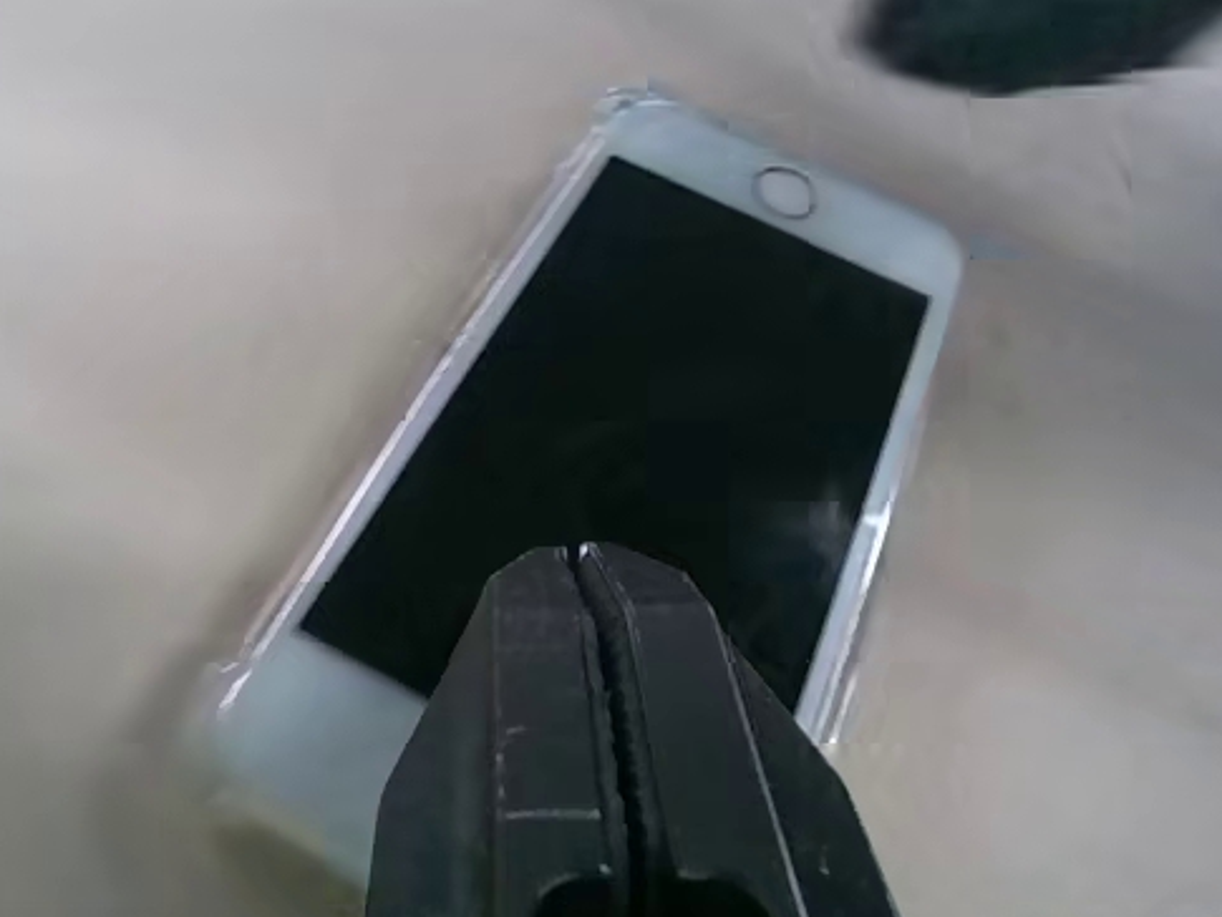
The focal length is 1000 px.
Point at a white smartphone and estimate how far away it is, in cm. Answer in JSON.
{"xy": [797, 290], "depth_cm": 13.5}
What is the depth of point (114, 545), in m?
0.107
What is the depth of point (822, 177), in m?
0.147
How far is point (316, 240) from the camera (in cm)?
13.2
